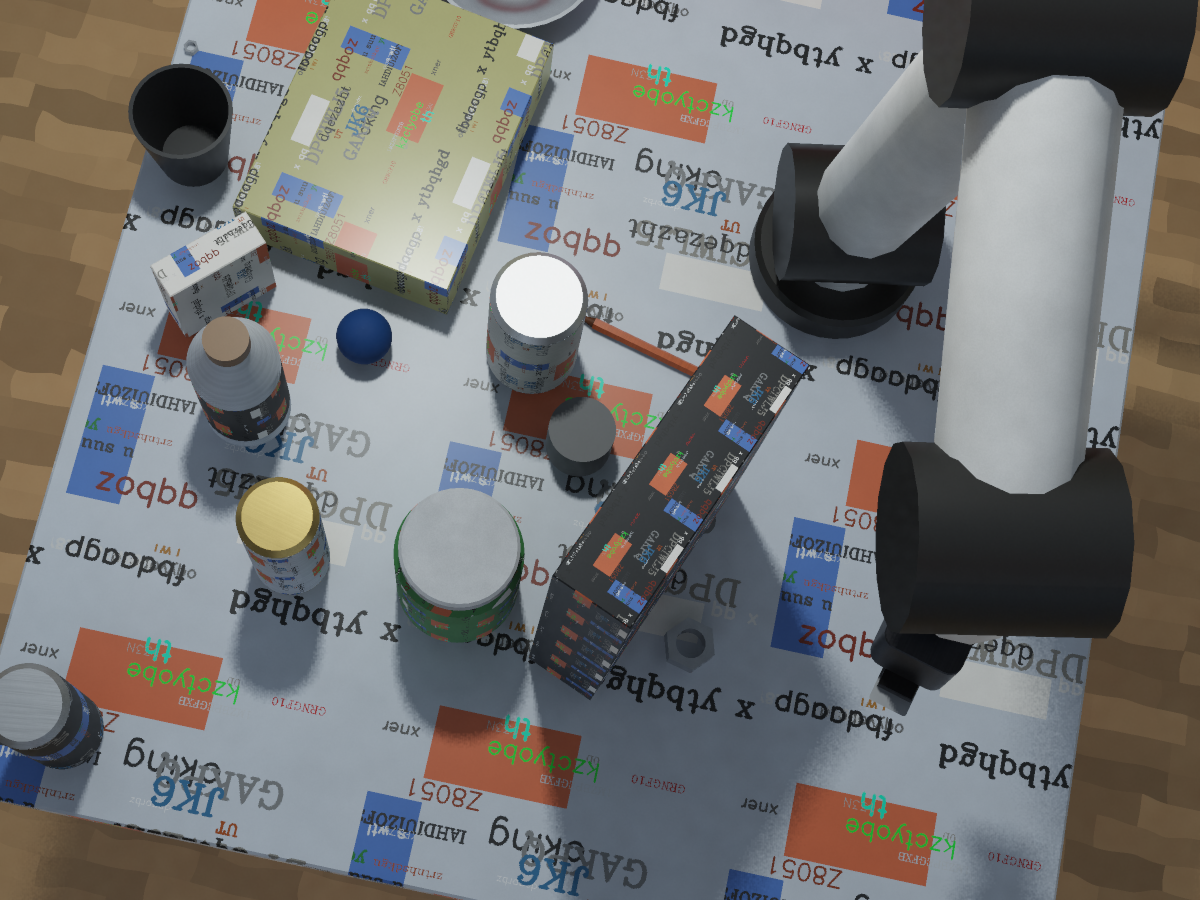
[request] Camera distance of the can at 283,535, in meters? Number only.
[reply] 1.24
[request] How much distance separates the camera from the spot at 469,211, in meters? Number only.
[reply] 1.39
[request] Say whether the spot at 492,234 is located less than 0.73 metres from the camera that shot this.
[reply] no
[request] Distance of the jar at 458,564 relative to the can at 283,535, in meters? Number only.
[reply] 0.11
[request] How much is the distance from the cup at 183,122 to the cylinder at 580,436, in meters? Number only.
[reply] 0.38
[request] Work out which of the cylinder at 580,436 and the spot at 1093,37 is closer to the camera.
[reply] spot at 1093,37
